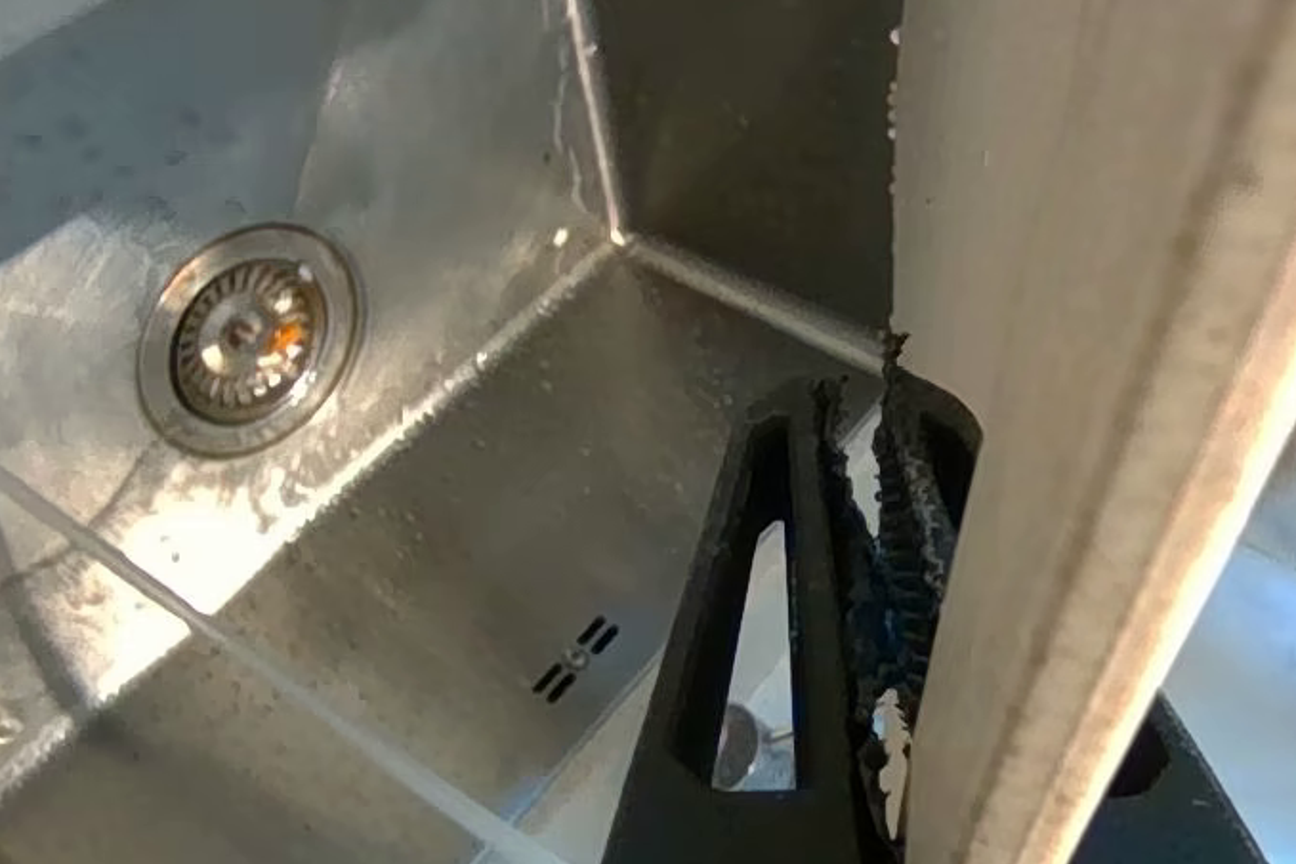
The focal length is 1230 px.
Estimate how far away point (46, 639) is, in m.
0.552
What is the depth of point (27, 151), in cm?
45.1
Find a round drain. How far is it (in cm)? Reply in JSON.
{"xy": [249, 334], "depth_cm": 57.0}
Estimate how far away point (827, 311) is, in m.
0.703
